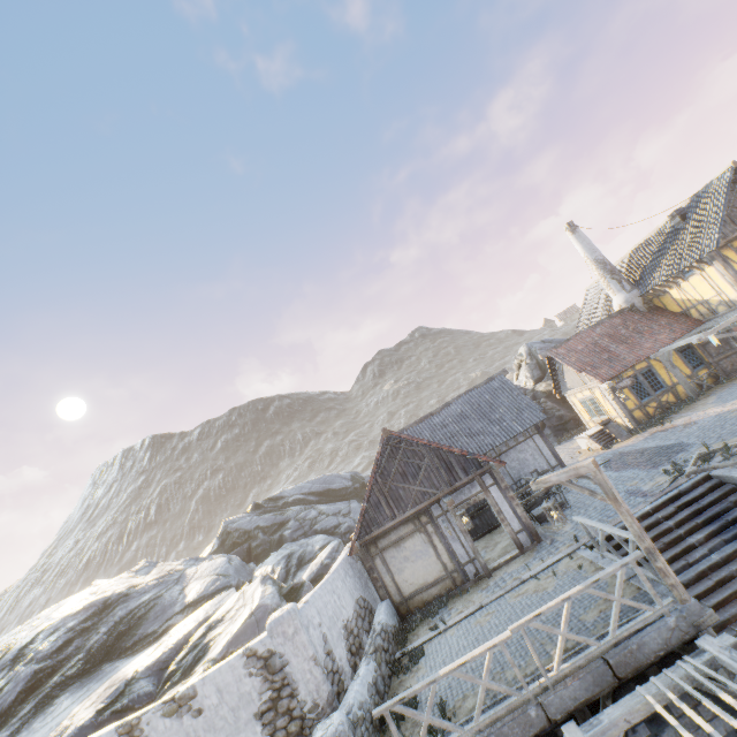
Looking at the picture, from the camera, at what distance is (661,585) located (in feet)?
25.5

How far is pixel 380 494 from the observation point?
1327 centimetres

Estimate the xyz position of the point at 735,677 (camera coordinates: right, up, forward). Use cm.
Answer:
(586, -494, 589)

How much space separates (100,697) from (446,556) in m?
12.7

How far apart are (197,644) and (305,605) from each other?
24.7 ft

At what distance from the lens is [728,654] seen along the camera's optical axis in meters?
5.89

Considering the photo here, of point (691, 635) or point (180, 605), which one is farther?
point (180, 605)

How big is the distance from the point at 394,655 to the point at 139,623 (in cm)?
1480

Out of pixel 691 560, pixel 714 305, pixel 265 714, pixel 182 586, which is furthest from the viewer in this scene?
pixel 182 586

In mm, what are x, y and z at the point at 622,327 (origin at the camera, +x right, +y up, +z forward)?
(14739, 2373, 21391)

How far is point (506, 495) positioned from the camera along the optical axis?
43.3 feet

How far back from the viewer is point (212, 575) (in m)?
21.1

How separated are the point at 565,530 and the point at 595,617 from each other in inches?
201

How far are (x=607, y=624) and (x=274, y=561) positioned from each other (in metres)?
19.7

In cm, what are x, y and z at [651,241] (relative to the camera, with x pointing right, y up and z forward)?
(1727, 777, 2252)

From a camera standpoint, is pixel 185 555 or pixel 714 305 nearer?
pixel 714 305

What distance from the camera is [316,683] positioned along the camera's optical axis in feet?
26.7

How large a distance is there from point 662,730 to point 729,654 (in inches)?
79.8

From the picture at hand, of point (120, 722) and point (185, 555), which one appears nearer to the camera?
point (120, 722)

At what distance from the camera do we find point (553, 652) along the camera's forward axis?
7684 millimetres

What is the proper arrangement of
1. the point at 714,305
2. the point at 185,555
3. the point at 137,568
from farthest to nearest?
the point at 185,555, the point at 137,568, the point at 714,305

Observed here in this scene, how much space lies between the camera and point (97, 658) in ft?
53.6

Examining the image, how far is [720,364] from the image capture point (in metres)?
18.9
